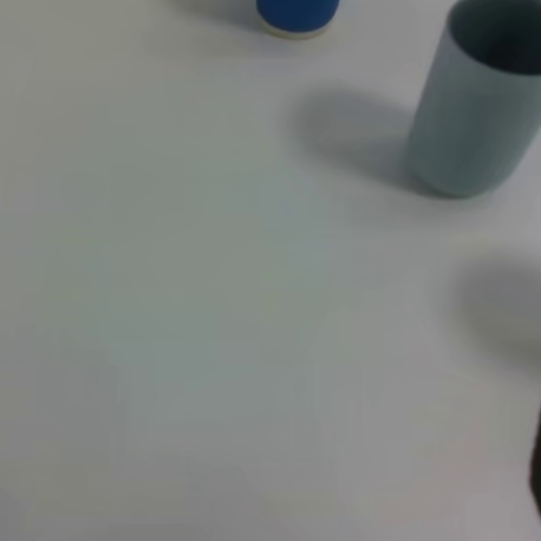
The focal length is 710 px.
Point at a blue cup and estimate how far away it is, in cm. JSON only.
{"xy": [298, 8], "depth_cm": 44.1}
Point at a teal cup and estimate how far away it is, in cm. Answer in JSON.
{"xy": [487, 93], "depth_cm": 32.9}
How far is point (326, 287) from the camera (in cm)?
36.5
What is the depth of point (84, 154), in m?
0.41
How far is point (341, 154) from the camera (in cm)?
41.8
